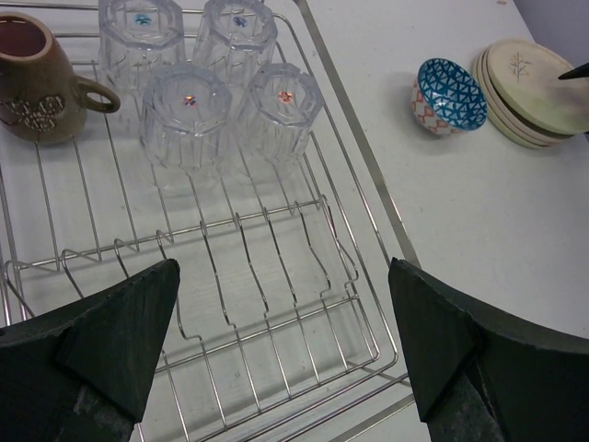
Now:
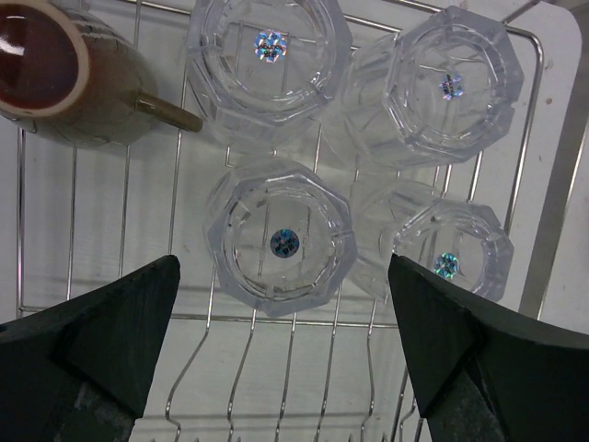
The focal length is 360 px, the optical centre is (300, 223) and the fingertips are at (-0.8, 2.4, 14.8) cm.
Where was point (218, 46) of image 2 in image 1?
[116, 21]
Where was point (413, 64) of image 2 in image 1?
[217, 16]
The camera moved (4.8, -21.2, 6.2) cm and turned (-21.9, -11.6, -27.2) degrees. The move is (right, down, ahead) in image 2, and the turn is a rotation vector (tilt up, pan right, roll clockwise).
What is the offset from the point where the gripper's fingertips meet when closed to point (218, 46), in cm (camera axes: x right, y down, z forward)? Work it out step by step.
Same point in image 1: (116, 21)
Lens distortion: small
With the camera's turn undone = (116, 21) rotated by (21.9, 11.6, 27.2) degrees = (329, -274)
Disparity in y = -274 - 46 = -320 px
Pixels from centre = -274 - 223 = -497 px
Depth = (focal length × move down - pixels from centre × move ahead) / disparity = (360 × (-21.2) - (-497) × 6.2) / (-320) = (-7632 - (-3081.4)) / (-320) = -4550.6 / (-320) = 14.2 cm
Right of the camera = (x - centre x) × depth / focal length = (218 - 300) × 14.2 / 360 = -3.2 cm
Down from the camera = (y - centre y) × depth / focal length = (46 - 223) × 14.2 / 360 = -7.0 cm
From the fingertips = (right, down, depth) - fingertips = (-3.2, -7.0, 14.2) - (-0.8, 2.4, 14.8) = (-2.4, -9.4, -0.6) cm
Would the fingertips close on that exact spot? no
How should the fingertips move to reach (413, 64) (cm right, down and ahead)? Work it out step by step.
Same point in image 1: (217, 16)
Lens distortion: small
With the camera's turn undone = (217, 16) rotated by (21.9, 11.6, 27.2) degrees = (458, -235)
Disparity in y = -235 - 64 = -299 px
Pixels from centre = -235 - 223 = -458 px
Depth = (focal length × move down - pixels from centre × move ahead) / disparity = (360 × (-21.2) - (-458) × 6.2) / (-299) = (-7632 - (-2839.6)) / (-299) = -4792.4 / (-299) = 16.0 cm
Right of the camera = (x - centre x) × depth / focal length = (413 - 300) × 16.0 / 360 = 5.0 cm
Down from the camera = (y - centre y) × depth / focal length = (64 - 223) × 16.0 / 360 = -7.1 cm
From the fingertips = (right, down, depth) - fingertips = (5.0, -7.1, 16.0) - (-0.8, 2.4, 14.8) = (5.8, -9.5, 1.2) cm
Would the fingertips close on that exact spot? no
